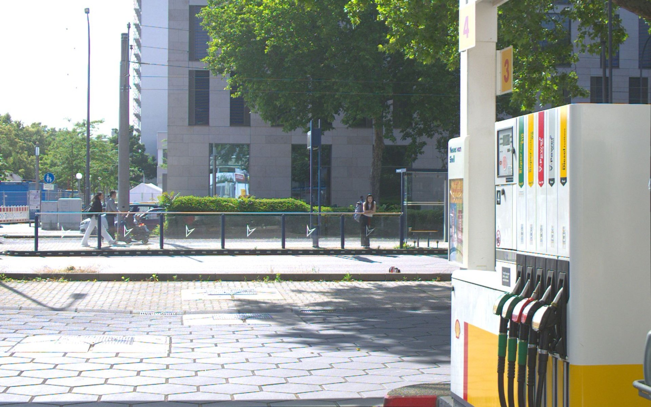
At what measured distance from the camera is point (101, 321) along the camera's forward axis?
585 inches

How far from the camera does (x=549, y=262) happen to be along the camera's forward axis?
5.74 metres

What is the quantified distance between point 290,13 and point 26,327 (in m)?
40.7

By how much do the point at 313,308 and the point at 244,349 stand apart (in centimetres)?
469

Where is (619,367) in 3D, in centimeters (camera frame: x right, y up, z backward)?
(134, -75, -525)

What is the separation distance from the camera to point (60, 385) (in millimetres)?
9489

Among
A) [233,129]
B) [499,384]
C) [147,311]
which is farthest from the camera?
[233,129]

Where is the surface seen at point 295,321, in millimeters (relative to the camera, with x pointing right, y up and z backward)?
(-362, -1569, -15016)

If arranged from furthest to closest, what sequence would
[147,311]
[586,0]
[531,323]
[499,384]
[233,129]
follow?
[233,129], [586,0], [147,311], [499,384], [531,323]

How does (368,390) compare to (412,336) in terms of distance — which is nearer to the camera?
(368,390)

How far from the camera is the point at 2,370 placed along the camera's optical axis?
1021 cm

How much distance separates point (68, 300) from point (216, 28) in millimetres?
41008

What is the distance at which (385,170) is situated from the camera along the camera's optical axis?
2346 inches

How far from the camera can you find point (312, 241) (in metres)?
37.2

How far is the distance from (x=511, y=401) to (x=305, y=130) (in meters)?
64.9

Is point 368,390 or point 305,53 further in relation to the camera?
point 305,53

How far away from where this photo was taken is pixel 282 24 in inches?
2090

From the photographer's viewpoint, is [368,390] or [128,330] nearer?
[368,390]

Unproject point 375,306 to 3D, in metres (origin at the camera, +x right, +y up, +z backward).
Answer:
(0.76, -1.55, -17.05)

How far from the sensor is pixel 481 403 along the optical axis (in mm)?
7019

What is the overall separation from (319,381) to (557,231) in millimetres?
4618

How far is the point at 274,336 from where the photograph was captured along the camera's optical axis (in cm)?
1331

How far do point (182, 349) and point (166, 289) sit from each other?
6.95 meters
